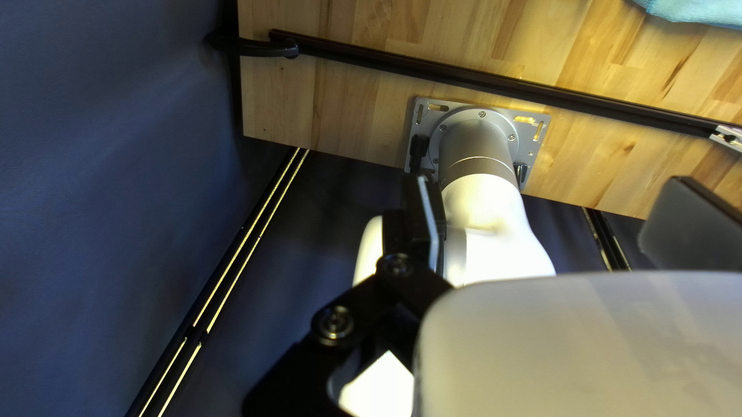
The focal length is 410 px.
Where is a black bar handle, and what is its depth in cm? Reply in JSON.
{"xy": [225, 42], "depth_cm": 51.9}
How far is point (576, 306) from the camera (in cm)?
7.3
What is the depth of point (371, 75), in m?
0.554
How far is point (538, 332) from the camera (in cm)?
6.9
